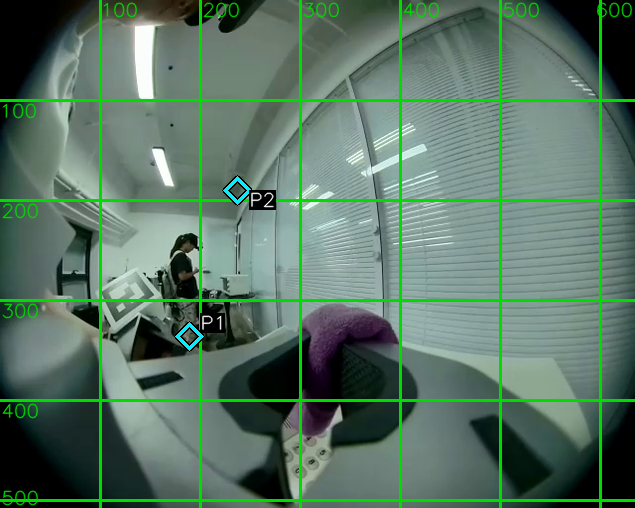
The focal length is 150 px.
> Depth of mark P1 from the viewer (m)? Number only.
1.33
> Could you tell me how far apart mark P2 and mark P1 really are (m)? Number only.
4.14
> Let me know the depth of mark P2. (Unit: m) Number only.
4.01
